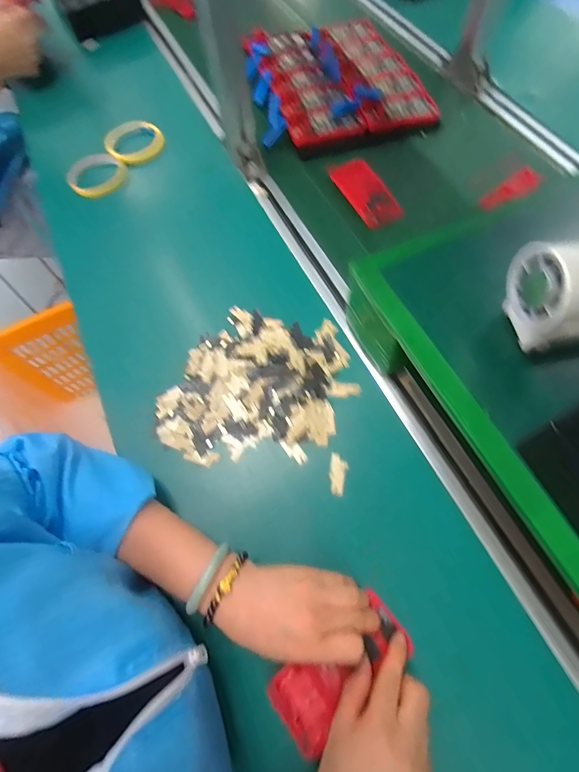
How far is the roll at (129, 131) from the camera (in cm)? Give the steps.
Endpoints: (103, 143), (165, 143)
Actual size ≈ 10.5 cm
Apparent size = 165 - 103 = 62 px
Focal length ≈ 390 px
Depth = focal length · actual size / apparent size = 390 · 10.5 / 62 = 66.0 cm
